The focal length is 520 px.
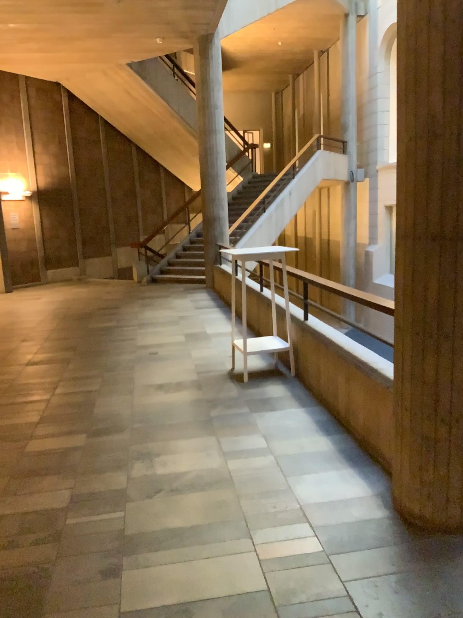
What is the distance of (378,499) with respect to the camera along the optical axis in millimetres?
2707

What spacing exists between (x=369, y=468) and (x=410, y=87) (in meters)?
2.06

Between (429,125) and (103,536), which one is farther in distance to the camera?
(103,536)

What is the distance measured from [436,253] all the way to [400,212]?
25cm

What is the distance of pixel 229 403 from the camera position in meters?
4.14

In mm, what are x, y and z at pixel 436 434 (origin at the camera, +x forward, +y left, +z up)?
(2355, -940, -604)

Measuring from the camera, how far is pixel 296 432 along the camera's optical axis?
3.56 m

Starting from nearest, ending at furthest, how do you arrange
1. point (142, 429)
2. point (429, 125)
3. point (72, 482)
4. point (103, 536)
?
point (429, 125)
point (103, 536)
point (72, 482)
point (142, 429)

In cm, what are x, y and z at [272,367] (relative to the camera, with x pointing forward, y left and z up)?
(484, -39, -61)

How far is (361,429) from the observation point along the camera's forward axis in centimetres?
334

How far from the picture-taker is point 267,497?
9.07 ft

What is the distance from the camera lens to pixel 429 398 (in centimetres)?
235

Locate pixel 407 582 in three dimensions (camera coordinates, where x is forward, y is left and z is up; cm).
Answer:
(212, -73, -115)

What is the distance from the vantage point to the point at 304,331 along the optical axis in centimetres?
462

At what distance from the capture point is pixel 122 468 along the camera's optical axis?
314cm

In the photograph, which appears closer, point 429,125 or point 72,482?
point 429,125

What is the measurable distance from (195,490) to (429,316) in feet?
5.14

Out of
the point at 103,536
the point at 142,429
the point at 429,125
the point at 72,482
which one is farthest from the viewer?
the point at 142,429

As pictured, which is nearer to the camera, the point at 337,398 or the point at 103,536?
the point at 103,536

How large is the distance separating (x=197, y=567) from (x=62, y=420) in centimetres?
205

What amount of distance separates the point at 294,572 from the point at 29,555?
47.6 inches

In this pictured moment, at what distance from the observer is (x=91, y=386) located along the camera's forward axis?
15.3 ft

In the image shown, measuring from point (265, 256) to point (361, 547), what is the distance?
2837 millimetres
